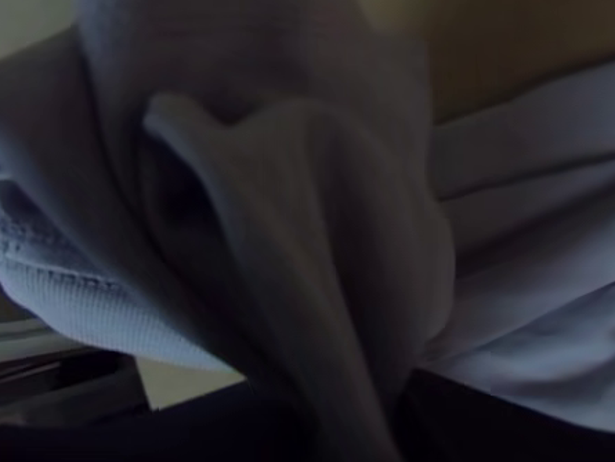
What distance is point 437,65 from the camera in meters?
0.268

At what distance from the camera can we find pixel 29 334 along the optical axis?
1.611ft

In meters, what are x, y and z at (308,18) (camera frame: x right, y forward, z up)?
(0.000, 0.114, 0.054)

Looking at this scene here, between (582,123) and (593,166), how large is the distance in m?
0.025

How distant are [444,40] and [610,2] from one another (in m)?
0.109

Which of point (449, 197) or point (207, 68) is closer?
point (207, 68)

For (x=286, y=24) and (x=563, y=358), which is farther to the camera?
(x=563, y=358)

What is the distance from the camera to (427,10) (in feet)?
0.889

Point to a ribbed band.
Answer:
(111, 316)

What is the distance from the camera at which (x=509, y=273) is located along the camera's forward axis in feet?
0.789

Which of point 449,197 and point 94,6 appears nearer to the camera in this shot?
point 94,6

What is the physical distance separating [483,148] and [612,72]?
0.297 ft

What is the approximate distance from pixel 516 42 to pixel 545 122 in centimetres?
5.3

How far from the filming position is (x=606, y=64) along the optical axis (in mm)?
220

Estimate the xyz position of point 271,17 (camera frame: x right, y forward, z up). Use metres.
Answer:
(-0.010, 0.111, 0.053)

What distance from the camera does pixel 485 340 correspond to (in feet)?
0.806

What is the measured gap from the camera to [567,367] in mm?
224

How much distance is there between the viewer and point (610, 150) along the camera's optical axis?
0.218 metres
